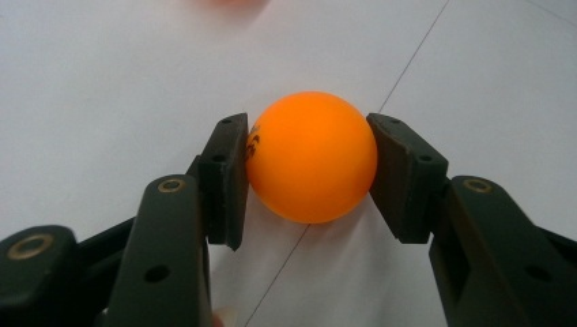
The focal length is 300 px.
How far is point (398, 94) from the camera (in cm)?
12.5
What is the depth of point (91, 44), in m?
0.125
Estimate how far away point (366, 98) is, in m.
0.124
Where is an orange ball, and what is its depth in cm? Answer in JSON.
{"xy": [310, 146], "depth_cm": 7.2}
